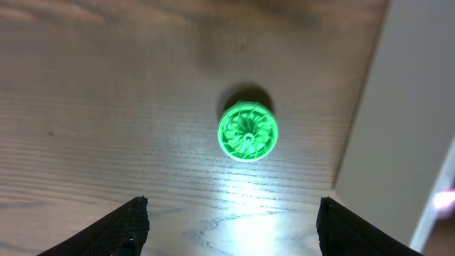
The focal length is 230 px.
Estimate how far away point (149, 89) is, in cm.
21.1
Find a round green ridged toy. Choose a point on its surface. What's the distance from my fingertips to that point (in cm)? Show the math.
Where the fingertips would meet: pixel (226, 210), depth ≈ 9.5 cm
Round green ridged toy: pixel (249, 125), depth ≈ 19.3 cm
Ahead = object depth - fingertip depth = 19.3 - 9.5 = 9.8 cm
Right of the fingertips ≈ 1.8 cm
Down from the fingertips ≈ -3.6 cm
Total distance = √(ahead² + right² + down²) = √(9.8² + 1.8² + (-3.6)²) = 10.6 cm
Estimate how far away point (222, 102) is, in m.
0.21
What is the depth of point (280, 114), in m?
0.21
